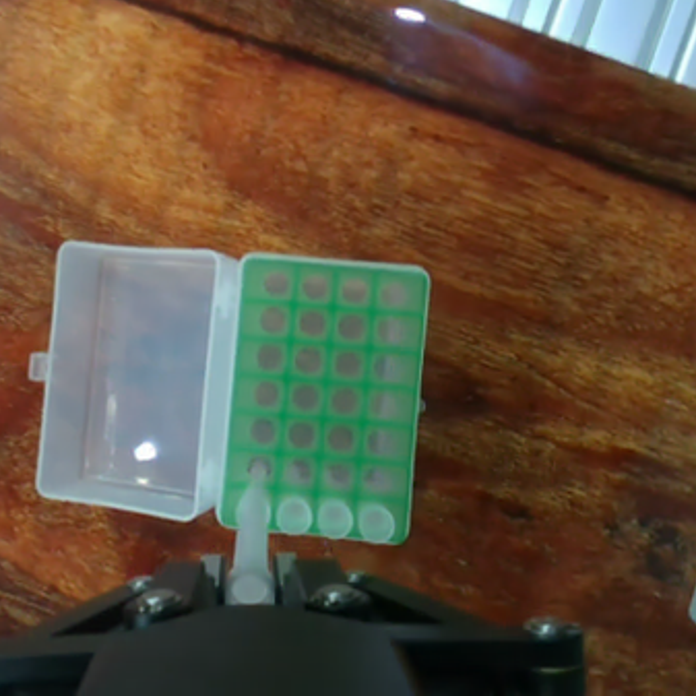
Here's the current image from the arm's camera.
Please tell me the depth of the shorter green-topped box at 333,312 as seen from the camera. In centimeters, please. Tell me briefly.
Looking through the camera, the shorter green-topped box at 333,312 is about 41.9 cm away.
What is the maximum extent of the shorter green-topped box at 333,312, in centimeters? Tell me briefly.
From one end to the other, the shorter green-topped box at 333,312 is roughly 12.3 cm.
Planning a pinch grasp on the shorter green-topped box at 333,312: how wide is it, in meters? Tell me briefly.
The shorter green-topped box at 333,312 has a width of 0.083 m.
